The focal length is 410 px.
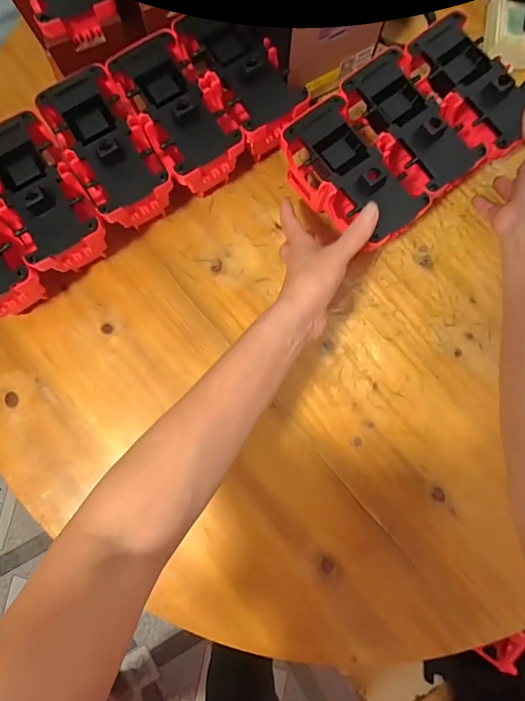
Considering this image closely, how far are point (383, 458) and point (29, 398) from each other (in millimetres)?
404

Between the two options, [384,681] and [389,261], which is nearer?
[389,261]

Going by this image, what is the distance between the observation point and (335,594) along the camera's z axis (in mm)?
435

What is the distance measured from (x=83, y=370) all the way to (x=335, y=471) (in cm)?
30.6

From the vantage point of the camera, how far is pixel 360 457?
46.1cm

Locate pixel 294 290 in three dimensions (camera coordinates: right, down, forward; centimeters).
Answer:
(2.6, -5.0, 34.1)

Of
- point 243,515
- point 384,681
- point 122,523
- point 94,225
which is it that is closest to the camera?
point 122,523

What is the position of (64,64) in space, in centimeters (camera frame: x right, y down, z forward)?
(-21.6, -31.2, 45.0)

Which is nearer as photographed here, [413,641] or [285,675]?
[413,641]

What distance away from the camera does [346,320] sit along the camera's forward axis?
0.478m

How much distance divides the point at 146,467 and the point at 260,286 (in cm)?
27.8

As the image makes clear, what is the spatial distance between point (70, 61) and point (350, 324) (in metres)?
0.424

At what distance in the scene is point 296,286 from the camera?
1.125 ft

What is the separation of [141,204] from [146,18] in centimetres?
21.2

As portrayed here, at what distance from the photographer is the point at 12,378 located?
46.9 cm

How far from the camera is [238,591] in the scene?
1.460 ft

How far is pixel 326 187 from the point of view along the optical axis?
0.415 m

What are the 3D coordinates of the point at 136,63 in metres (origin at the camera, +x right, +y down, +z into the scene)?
(-0.135, -0.307, 0.441)

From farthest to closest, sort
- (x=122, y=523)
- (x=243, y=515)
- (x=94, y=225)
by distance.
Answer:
(x=243, y=515) > (x=94, y=225) > (x=122, y=523)

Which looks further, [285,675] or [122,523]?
[285,675]

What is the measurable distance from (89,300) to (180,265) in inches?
4.45

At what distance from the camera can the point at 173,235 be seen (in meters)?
0.488

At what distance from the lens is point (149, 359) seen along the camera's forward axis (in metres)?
0.473
